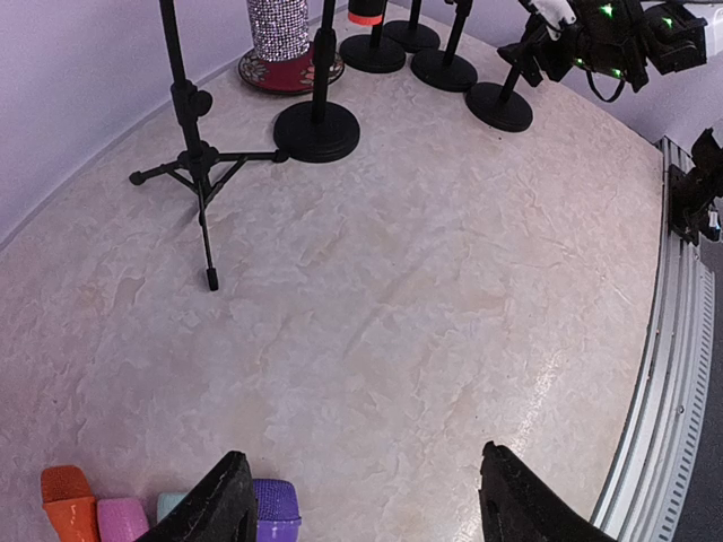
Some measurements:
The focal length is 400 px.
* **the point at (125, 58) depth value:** 40.1 cm
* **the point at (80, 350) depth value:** 31.6 cm
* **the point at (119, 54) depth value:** 39.0 cm
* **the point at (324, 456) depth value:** 30.7 cm
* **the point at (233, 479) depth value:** 8.0 cm
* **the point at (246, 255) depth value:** 39.1 cm
